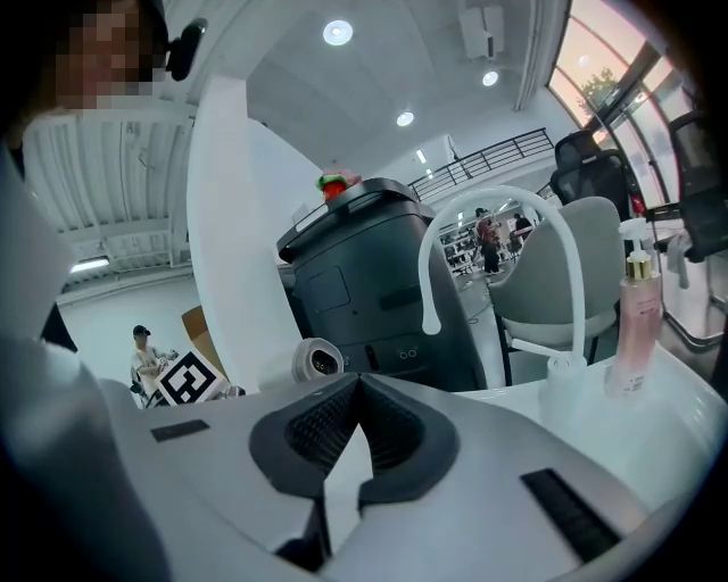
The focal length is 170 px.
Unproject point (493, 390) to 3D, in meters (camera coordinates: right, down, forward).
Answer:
(0.256, 0.202, 0.257)

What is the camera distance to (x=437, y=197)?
17.728 ft

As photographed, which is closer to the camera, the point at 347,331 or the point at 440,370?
the point at 440,370

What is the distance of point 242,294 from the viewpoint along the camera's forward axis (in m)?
0.47

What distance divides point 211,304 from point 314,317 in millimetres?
347

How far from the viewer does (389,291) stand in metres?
0.47

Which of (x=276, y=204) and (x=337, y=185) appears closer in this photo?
(x=337, y=185)

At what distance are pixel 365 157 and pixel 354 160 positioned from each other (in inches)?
15.41

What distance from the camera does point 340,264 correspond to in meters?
0.53

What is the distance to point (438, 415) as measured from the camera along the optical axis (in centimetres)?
5.8

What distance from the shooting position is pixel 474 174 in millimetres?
4601

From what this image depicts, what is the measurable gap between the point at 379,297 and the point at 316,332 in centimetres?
30.1

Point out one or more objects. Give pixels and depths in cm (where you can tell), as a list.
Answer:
- pink bottle (636, 319)
- dark cabinet (364, 285): 50.1 cm

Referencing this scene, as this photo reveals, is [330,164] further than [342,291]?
Yes

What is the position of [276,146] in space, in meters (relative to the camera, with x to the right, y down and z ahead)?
(-1.428, -2.374, 2.221)

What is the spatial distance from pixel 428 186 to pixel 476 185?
1.67 meters

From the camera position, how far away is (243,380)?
0.41 meters

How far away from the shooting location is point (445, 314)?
0.44m
